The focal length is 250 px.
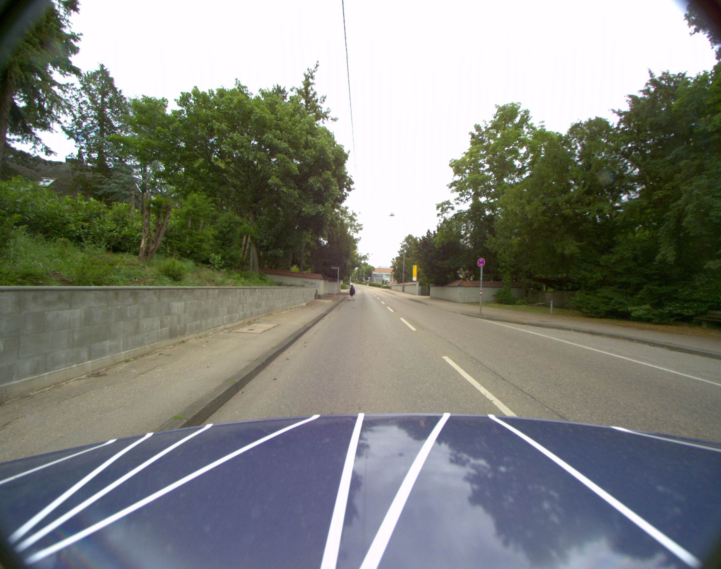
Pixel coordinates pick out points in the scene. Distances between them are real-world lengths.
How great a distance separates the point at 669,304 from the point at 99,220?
20.7 metres

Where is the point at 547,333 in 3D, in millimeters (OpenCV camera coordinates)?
(6889, 1712, 9419)

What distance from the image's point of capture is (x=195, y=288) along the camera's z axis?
7599 millimetres

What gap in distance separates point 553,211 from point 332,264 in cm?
1747

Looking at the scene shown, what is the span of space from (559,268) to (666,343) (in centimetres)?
776

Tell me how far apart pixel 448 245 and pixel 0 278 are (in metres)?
24.4

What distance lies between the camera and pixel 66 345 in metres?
3.35

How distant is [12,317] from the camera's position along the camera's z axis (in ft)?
9.30

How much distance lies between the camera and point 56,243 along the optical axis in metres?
6.20

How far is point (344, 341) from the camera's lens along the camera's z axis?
7.44 m

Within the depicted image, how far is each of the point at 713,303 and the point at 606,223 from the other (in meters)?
4.54

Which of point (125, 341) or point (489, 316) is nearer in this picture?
point (125, 341)

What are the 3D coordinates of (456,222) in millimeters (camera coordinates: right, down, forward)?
(8032, -5520, 21460)

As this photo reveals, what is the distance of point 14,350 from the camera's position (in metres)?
2.85

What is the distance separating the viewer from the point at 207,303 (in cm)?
643

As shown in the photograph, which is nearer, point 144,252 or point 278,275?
point 144,252

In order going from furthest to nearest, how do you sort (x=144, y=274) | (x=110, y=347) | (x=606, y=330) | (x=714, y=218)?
(x=606, y=330), (x=714, y=218), (x=144, y=274), (x=110, y=347)

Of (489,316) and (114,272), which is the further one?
(489,316)

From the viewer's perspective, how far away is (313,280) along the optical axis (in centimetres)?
2315

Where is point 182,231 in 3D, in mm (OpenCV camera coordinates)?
(-6880, -2156, 9719)

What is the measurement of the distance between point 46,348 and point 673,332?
54.5 feet

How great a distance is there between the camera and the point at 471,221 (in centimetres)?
2253

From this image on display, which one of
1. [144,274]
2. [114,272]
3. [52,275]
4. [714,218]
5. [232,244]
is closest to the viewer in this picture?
[52,275]
